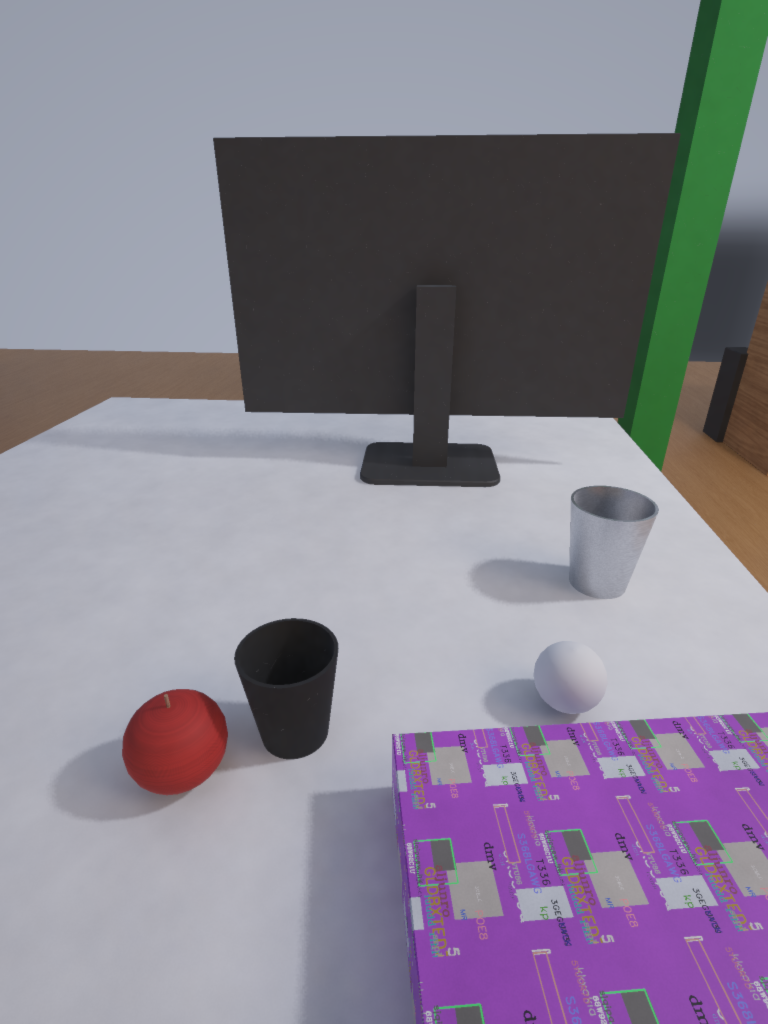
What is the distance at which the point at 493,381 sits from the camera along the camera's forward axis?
2.803 ft

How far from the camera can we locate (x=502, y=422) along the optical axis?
3.713ft

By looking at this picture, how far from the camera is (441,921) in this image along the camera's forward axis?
270 mm

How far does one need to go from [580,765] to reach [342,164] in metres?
0.752

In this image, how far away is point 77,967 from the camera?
0.298 m

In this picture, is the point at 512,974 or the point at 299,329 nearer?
the point at 512,974

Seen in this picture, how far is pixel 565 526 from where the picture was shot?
29.05 inches

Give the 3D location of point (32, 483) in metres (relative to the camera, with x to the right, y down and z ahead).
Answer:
(-0.546, -0.044, 0.864)

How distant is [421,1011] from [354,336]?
0.767 m

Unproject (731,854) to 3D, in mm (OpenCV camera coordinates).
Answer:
(186, 184, 298)

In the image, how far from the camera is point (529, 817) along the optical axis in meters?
0.317

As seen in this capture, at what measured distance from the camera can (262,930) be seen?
0.314 meters

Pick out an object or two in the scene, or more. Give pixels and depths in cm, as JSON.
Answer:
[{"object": "monitor", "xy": [441, 280], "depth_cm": 79.3}, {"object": "ball", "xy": [570, 677], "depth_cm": 42.5}]

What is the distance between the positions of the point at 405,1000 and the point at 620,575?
16.38 inches

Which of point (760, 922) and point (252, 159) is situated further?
point (252, 159)

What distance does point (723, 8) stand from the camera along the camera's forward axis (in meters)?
1.187

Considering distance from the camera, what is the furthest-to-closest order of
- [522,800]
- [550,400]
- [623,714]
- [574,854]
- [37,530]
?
[550,400], [37,530], [623,714], [522,800], [574,854]

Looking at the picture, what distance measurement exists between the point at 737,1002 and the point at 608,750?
0.131m
